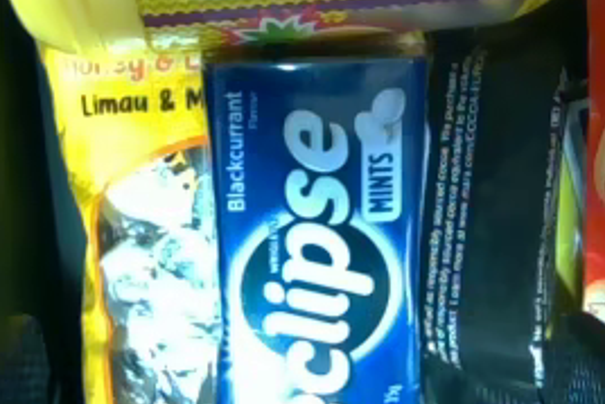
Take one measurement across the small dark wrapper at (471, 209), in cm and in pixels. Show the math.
Real span: about 2.2 cm
Edges: (425, 208), (554, 213)
Apparent span = sqrt((554 - 425)^2 + (213 - 208)^2) = 129 px
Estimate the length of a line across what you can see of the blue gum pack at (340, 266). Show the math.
Real span: about 3.4 cm
Edges: (222, 268), (416, 265)
Apparent span = sqrt((416 - 222)^2 + (268 - 265)^2) = 194 px
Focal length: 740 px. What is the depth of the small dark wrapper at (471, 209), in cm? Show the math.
Depth = focal length * real span / apparent span = 740 * 2.2 / 129 = 12.6 cm
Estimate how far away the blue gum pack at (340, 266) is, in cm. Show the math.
Depth = focal length * real span / apparent span = 740 * 3.4 / 194 = 13.0 cm
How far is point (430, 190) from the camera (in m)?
0.133
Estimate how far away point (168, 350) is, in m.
0.152
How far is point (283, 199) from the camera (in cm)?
12.6
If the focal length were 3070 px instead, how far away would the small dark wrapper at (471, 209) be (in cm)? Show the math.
Depth = focal length * real span / apparent span = 3070 * 2.2 / 129 = 52.4 cm
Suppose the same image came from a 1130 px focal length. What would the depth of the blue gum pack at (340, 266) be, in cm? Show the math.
Depth = focal length * real span / apparent span = 1130 * 3.4 / 194 = 19.8 cm
